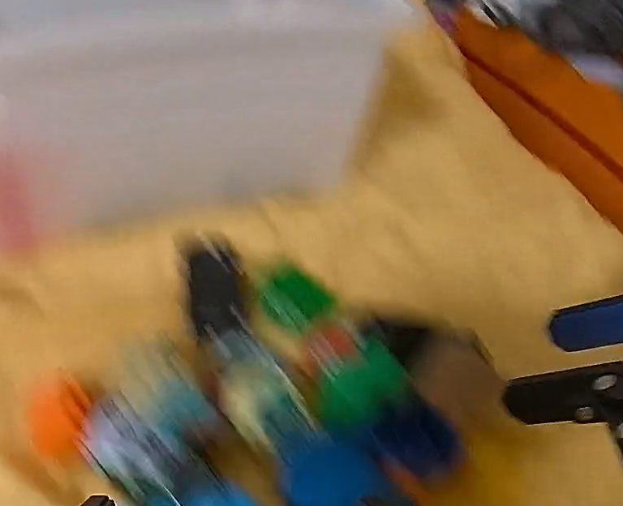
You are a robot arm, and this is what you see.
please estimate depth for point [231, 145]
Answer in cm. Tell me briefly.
Depth: 33.2 cm.
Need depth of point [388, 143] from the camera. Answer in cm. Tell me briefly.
That's 45.9 cm.
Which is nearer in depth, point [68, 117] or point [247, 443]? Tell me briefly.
Point [247, 443].
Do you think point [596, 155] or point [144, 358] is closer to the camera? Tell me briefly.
point [144, 358]
